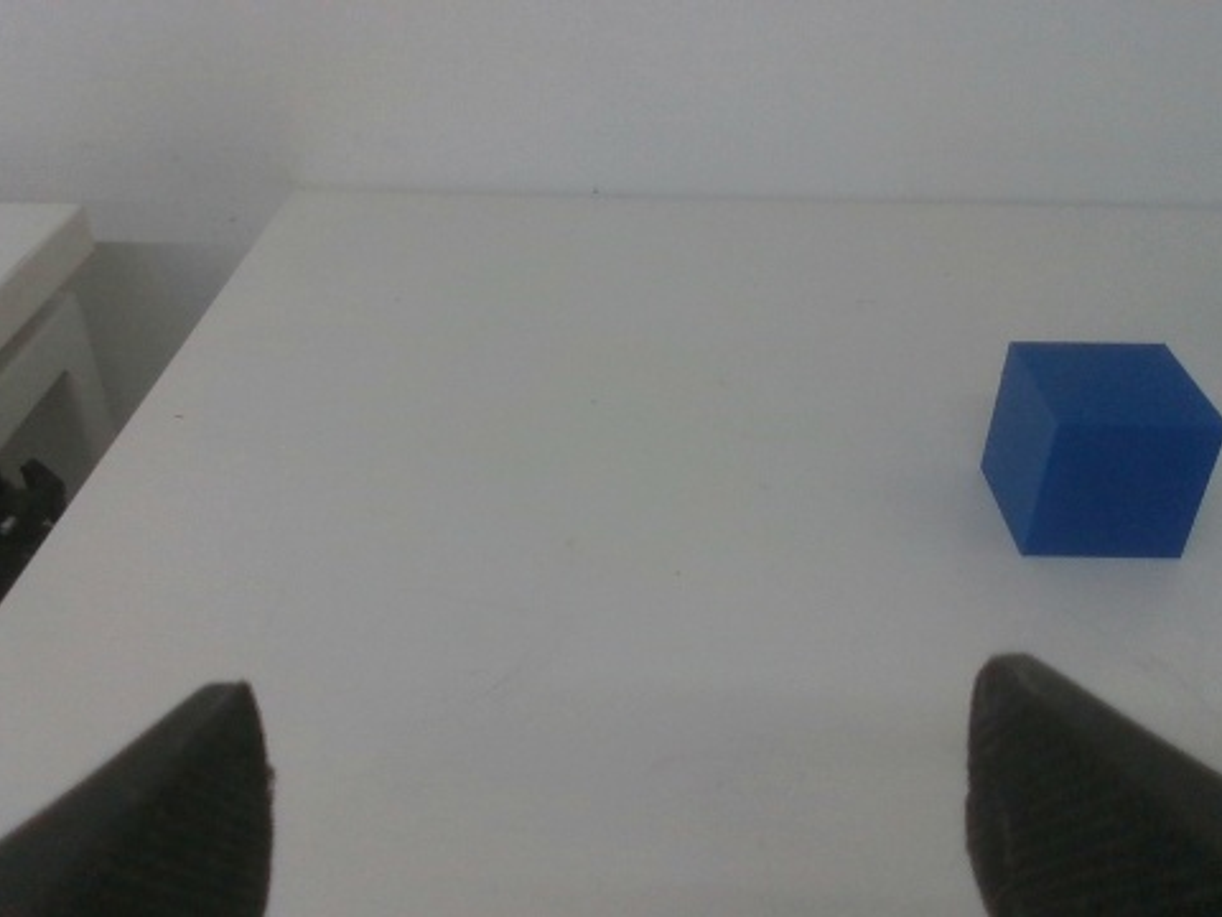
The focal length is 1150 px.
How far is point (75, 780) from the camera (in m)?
0.29
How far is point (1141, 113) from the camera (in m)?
0.58
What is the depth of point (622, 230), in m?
0.59
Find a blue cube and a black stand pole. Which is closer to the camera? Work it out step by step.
Blue cube: pixel (1108, 424), depth ≈ 33.3 cm
Black stand pole: pixel (6, 518), depth ≈ 46.1 cm
Comparison: 33.3 < 46.1
Closer: blue cube
